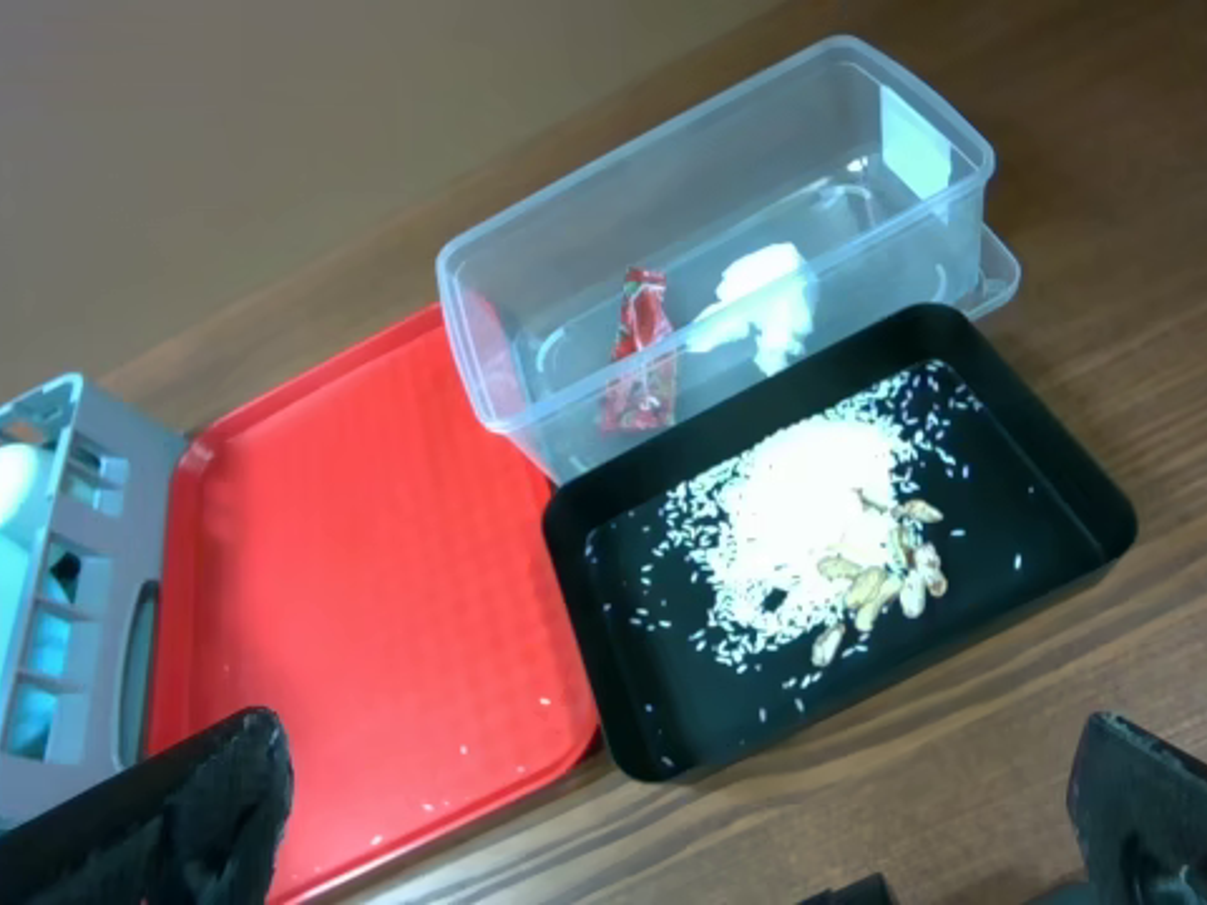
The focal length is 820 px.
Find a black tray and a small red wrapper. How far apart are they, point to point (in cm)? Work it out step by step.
Black tray: at (1034, 529), depth ≈ 41.3 cm
Small red wrapper: at (639, 398), depth ≈ 45.8 cm
Offset in the image plane ≈ 21.4 cm
Depth offset = 45.8 − 41.3 = 4.5 cm
Distance = √(offset in the image plane² + depth offset²) = √(21.4² + 4.5²) = 21.9 cm
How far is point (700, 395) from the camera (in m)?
0.481
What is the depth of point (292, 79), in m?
0.682
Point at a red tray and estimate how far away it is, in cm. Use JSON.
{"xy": [360, 614], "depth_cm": 52.6}
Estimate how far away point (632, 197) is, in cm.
55.6
